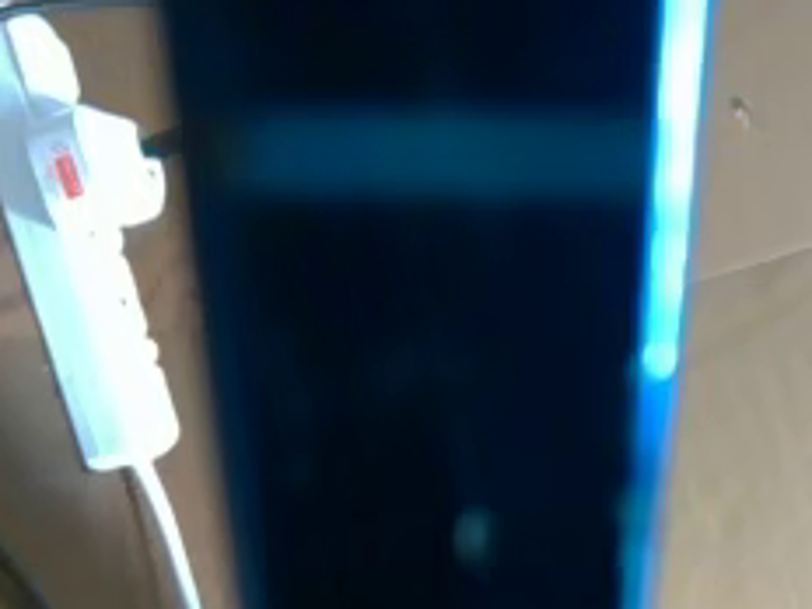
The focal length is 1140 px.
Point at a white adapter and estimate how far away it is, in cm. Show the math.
Position in the image: (75, 173)
Opposite edges: (25, 19), (166, 448)
Size in the image = √((166 - 25)² + (448 - 19)²) = 452 px
True size ≈ 19.5 cm
Depth = focal length × true size / size in the image = 1140 × 19.5 / 452 = 49.2 cm
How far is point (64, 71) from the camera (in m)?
0.49
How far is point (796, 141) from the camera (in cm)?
82.7
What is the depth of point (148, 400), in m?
0.52
